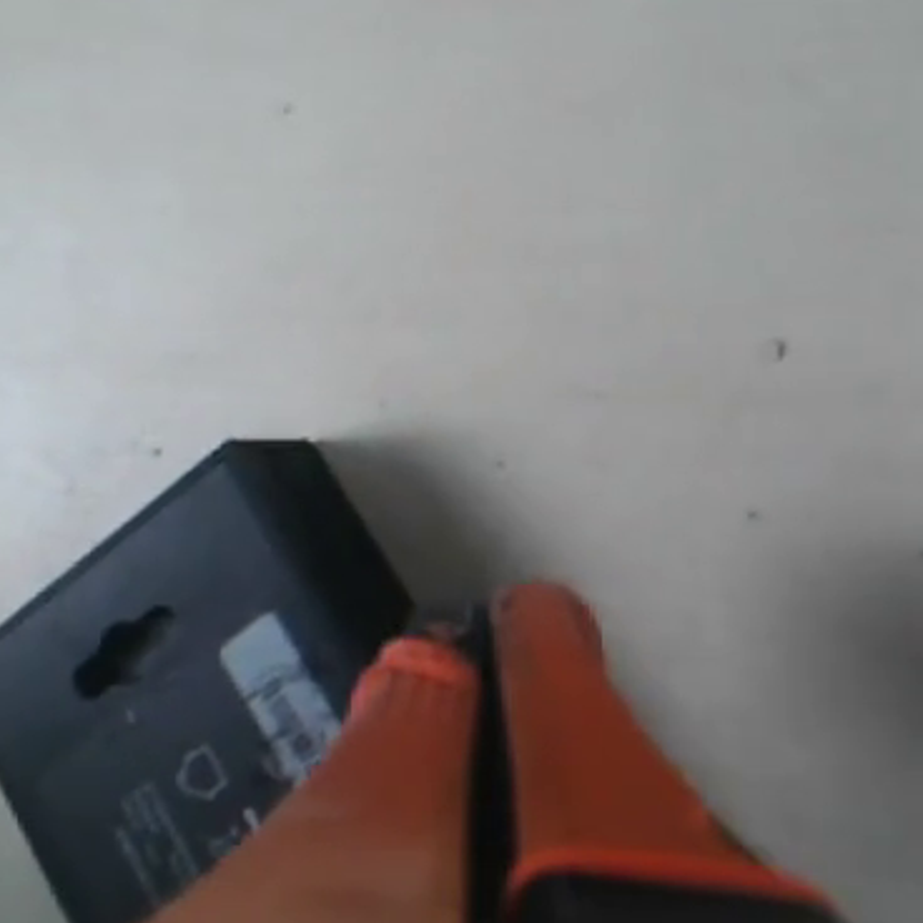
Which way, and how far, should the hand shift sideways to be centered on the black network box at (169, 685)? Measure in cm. Something like 3.9 centimeters left.
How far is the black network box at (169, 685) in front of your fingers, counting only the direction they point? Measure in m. 0.028 meters along the approach axis.
